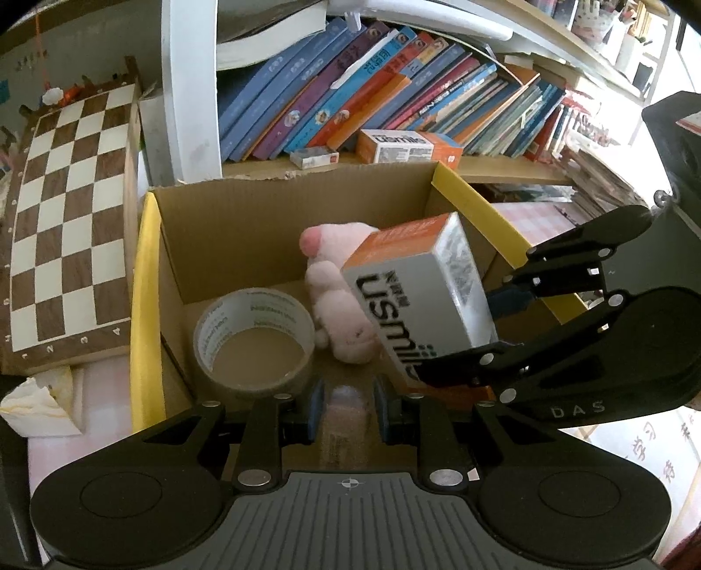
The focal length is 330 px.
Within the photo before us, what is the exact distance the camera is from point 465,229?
0.822 ft

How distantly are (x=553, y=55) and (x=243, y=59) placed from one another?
66.5cm

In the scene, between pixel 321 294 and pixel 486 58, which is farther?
pixel 486 58

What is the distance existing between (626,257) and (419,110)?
15.35 inches

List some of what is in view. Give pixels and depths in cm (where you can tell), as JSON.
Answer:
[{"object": "chessboard", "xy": [65, 219]}, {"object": "open cardboard box", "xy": [231, 236], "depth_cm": 23.3}, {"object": "small pack", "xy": [313, 157], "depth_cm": 37.0}, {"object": "pink plush toy", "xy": [339, 302], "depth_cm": 22.5}]

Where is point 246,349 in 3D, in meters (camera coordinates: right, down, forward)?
(-0.082, 0.037, 0.247)

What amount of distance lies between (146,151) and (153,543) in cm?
38.6

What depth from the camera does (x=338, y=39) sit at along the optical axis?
0.295 meters

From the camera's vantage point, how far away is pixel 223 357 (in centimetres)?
23.9

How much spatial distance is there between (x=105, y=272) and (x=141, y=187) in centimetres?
16.9

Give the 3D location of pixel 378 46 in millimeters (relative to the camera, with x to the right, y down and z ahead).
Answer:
(33, -316, 311)

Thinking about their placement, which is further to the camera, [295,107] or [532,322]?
[295,107]

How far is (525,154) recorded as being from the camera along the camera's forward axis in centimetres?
58.3

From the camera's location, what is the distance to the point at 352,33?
293mm

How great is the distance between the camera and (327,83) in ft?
1.091

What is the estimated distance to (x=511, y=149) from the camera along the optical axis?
0.549 meters

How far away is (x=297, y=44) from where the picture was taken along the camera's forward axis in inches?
11.19

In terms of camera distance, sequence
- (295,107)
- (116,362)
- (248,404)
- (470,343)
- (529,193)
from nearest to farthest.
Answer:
(470,343), (248,404), (116,362), (295,107), (529,193)
